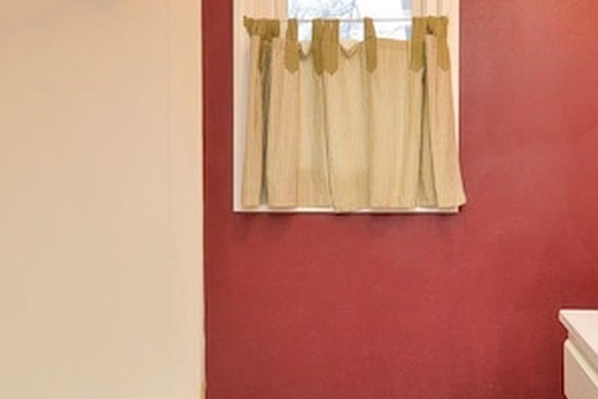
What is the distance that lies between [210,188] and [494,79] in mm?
987

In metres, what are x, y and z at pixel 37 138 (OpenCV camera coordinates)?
(-0.86, -0.20, 2.54)

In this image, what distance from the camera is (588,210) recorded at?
2486mm

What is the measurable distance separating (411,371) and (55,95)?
1.48m

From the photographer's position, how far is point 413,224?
252cm

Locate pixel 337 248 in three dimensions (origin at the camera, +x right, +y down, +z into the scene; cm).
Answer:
(13, 16, 254)

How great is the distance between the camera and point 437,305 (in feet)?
8.28

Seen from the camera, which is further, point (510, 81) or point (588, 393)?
point (510, 81)

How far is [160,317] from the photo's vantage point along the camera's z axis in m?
2.54

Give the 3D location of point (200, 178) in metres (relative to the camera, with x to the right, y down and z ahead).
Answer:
(-0.32, -0.07, 2.52)

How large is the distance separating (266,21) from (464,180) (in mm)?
814

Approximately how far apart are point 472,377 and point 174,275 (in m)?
1.04

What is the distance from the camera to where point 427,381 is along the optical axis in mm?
2533

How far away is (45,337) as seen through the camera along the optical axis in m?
2.56

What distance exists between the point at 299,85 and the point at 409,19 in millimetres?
424

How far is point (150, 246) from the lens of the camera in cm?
254

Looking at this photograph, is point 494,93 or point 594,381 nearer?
point 594,381

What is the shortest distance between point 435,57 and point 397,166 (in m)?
0.36

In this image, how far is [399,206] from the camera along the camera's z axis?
7.99 ft

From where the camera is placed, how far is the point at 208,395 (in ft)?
8.44
